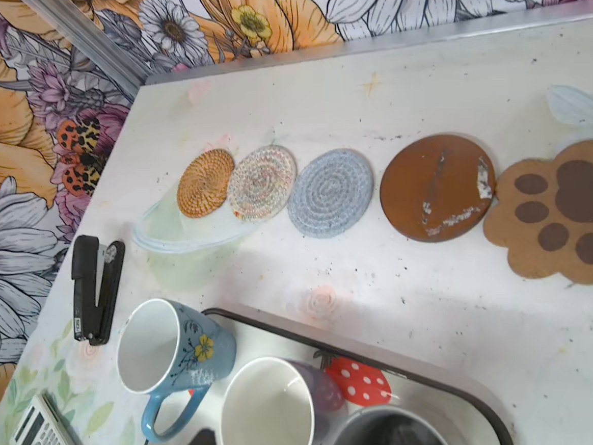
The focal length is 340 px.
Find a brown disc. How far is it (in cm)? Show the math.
Pixel: (433, 202)
Endpoints: (417, 140), (458, 235)
Apparent size = √((458 - 417)² + (235 - 140)²) = 103 px
Physical size ≈ 11.0 cm
Depth = focal length × physical size / apparent size = 340 × 11.0 / 103 = 36.3 cm
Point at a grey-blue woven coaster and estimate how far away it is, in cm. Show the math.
Pixel: (334, 185)
Endpoints: (310, 236), (353, 151)
Apparent size = √((353 - 310)² + (236 - 151)²) = 95 px
Physical size ≈ 10.9 cm
Depth = focal length × physical size / apparent size = 340 × 10.9 / 95 = 39.0 cm
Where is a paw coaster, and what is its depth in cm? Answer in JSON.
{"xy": [579, 204], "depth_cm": 28.9}
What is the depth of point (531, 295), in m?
0.289
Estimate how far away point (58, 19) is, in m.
0.628
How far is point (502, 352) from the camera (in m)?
0.284
